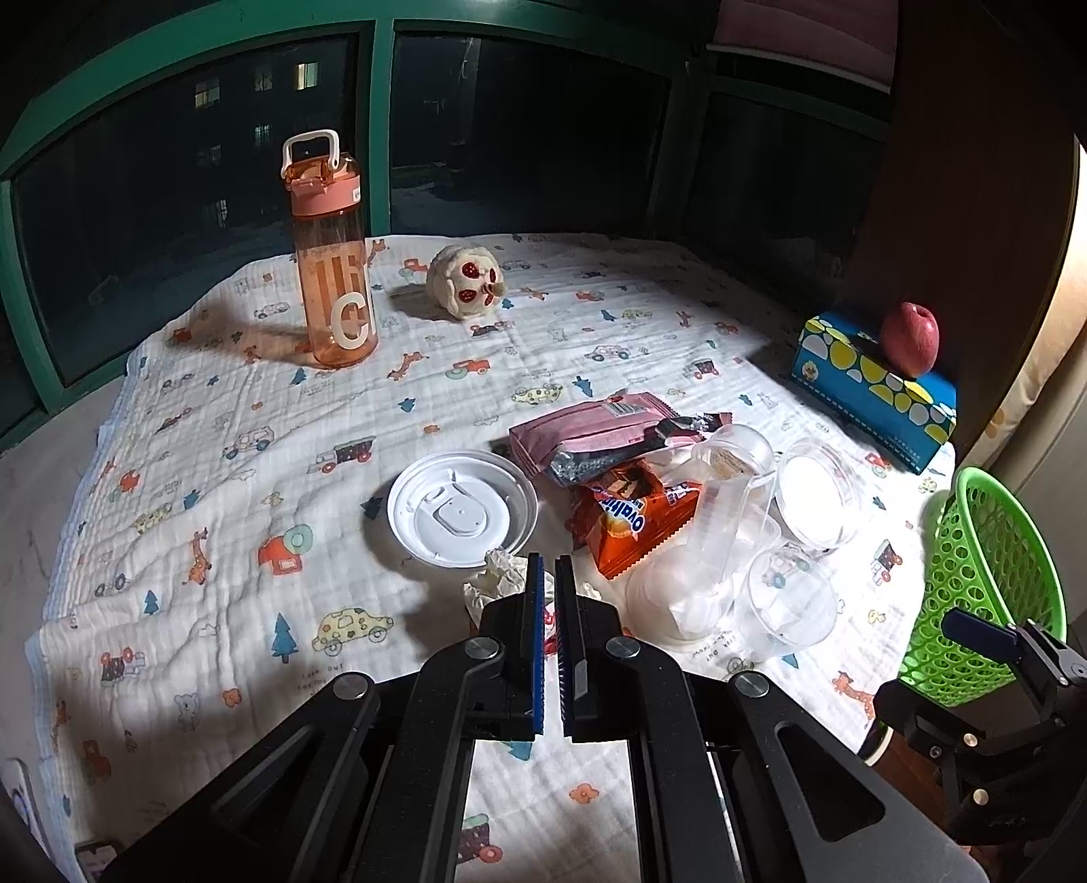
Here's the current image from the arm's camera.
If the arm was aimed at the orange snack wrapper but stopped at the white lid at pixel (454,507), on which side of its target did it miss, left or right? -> left
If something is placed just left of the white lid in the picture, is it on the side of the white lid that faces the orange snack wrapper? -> no
